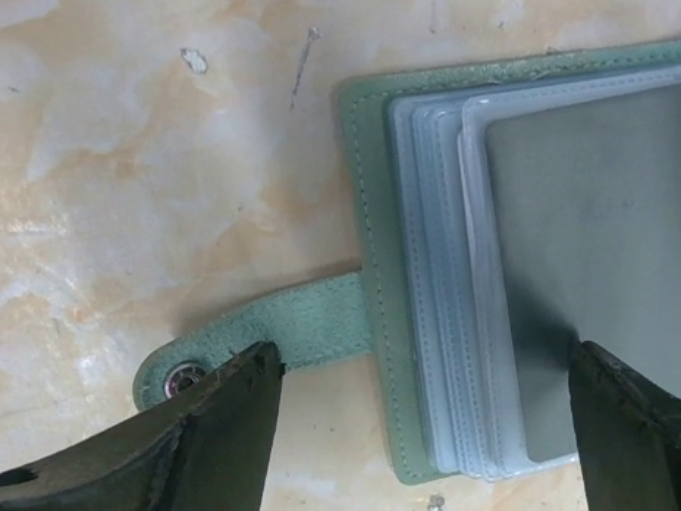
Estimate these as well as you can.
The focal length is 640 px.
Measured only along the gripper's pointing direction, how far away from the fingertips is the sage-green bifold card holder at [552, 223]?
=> Roughly 1.8 cm
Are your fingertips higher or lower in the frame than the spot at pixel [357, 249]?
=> Lower
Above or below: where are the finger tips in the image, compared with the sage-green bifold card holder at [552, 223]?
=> Below
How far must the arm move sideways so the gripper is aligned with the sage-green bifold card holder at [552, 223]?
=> Right by 2.9 cm
